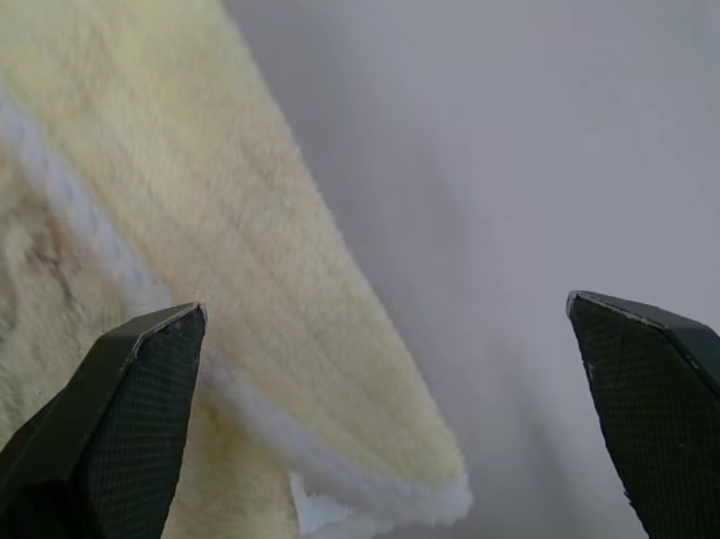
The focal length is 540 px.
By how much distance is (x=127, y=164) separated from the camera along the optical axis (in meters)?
0.126

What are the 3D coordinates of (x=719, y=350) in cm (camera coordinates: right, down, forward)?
(4.8, 1.1, 7.2)

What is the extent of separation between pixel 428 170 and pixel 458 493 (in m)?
0.104

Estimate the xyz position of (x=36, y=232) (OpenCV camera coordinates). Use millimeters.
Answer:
(-68, -8, 110)

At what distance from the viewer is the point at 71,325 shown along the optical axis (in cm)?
10.7

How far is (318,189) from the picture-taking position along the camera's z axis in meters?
0.154

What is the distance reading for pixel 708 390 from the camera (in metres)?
0.067

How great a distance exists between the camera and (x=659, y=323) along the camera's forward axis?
0.079 metres

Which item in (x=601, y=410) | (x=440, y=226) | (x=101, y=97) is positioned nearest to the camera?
(x=601, y=410)

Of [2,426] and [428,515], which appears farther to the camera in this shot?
[428,515]

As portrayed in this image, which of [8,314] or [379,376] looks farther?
[379,376]

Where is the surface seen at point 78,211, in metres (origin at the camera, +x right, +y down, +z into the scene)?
(-0.062, -0.013, 0.116)

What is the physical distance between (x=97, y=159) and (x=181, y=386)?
0.065 m

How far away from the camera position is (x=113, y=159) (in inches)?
4.89

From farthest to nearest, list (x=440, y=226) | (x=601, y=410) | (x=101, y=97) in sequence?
1. (x=440, y=226)
2. (x=101, y=97)
3. (x=601, y=410)

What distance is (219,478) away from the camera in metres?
0.114

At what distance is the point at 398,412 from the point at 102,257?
3.28 inches

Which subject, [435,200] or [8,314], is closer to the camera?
[8,314]

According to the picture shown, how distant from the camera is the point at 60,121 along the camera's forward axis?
0.121 m

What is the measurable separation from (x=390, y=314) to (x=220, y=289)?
0.164 ft

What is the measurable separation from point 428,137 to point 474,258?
4.7 centimetres

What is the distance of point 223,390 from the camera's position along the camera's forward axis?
120 millimetres

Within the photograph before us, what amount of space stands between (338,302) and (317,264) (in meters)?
0.012
